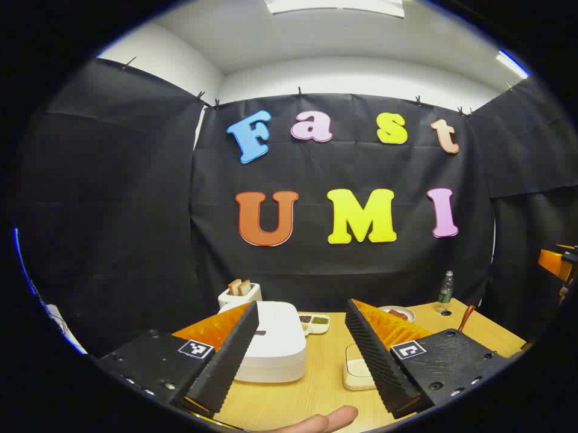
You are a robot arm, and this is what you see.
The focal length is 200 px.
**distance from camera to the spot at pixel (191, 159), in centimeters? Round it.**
93 cm

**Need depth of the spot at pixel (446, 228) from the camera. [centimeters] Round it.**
76 cm

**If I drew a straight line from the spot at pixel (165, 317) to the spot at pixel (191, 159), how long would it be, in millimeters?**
935 mm

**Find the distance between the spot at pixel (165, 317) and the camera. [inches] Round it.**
25 in

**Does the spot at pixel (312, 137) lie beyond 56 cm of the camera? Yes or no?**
Yes

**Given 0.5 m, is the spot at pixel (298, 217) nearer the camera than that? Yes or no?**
No

